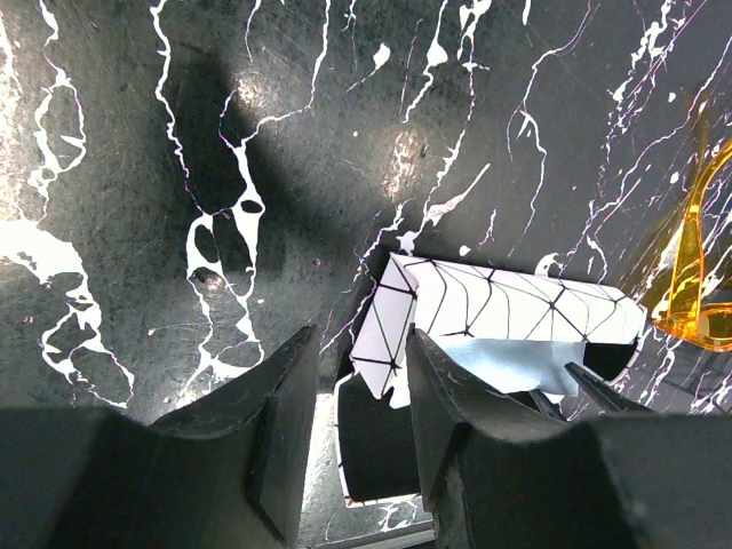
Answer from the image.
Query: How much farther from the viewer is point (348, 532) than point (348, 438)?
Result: Approx. 6.8 cm.
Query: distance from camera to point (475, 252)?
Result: Approx. 20.4 cm.
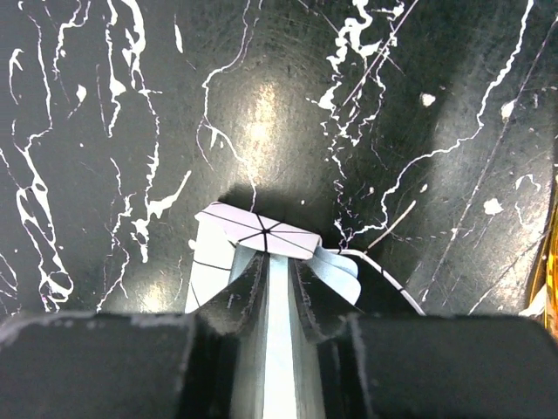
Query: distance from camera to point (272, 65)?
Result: Approx. 13.5 cm.
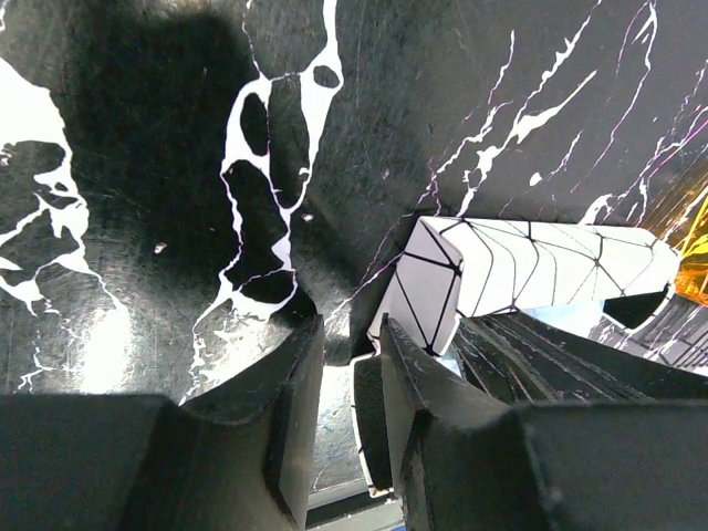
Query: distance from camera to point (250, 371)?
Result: Approx. 9.4 cm.
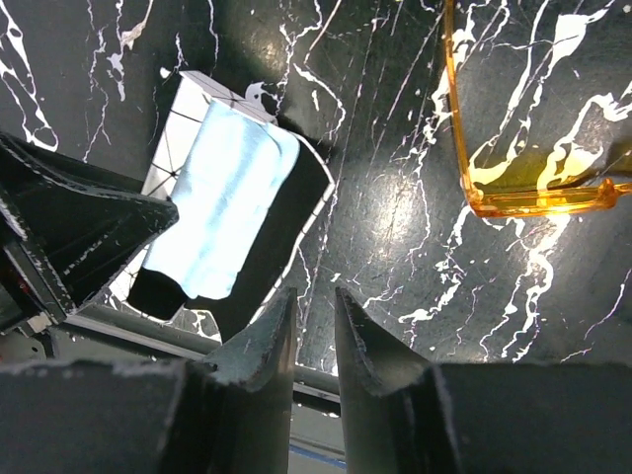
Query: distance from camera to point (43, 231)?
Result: Approx. 16.3 cm.
